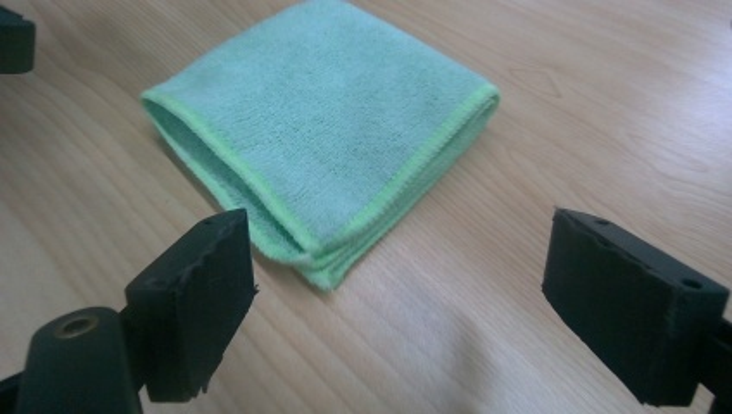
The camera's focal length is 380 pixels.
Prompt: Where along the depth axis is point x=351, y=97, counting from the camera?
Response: 6.7 inches

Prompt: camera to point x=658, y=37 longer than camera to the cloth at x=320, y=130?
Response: yes

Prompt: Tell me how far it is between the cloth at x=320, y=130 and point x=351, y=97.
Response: 0.9 inches

